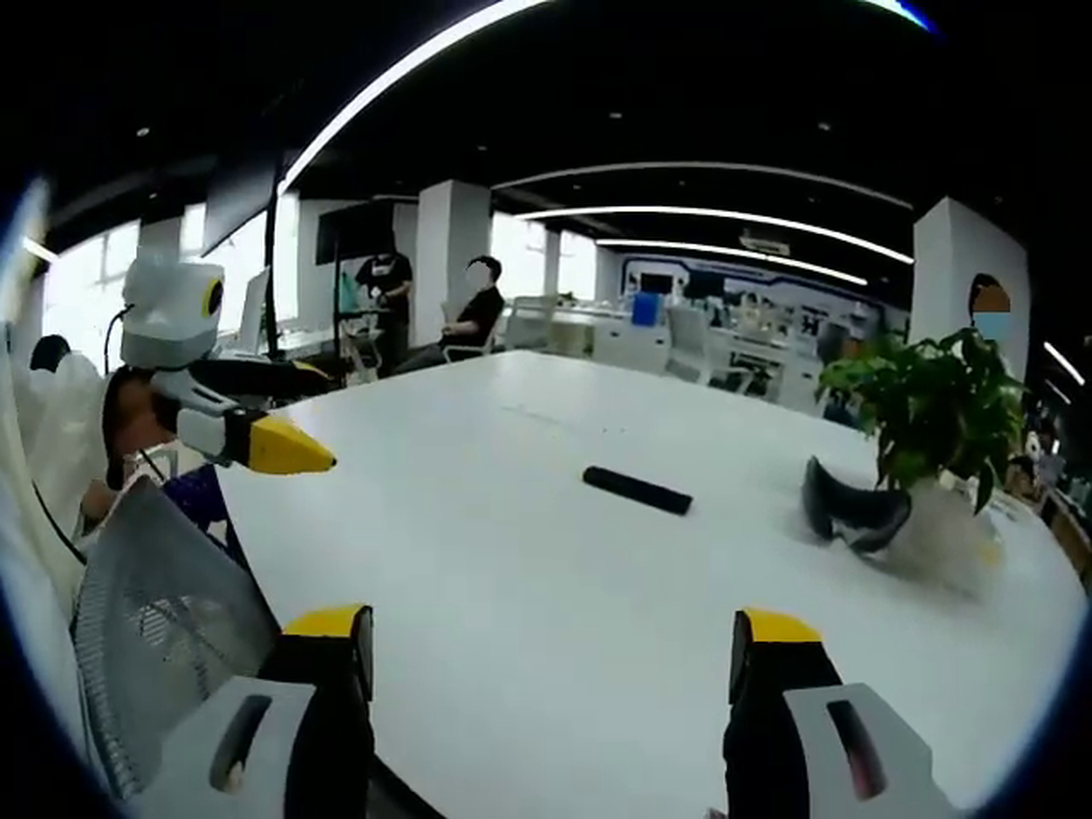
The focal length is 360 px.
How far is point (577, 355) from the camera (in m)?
3.085
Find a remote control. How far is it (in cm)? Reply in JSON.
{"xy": [637, 492], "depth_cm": 44.9}
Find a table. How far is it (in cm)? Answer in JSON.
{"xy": [512, 632], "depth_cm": 25.4}
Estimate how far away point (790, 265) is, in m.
4.277
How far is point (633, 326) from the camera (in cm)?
291.2
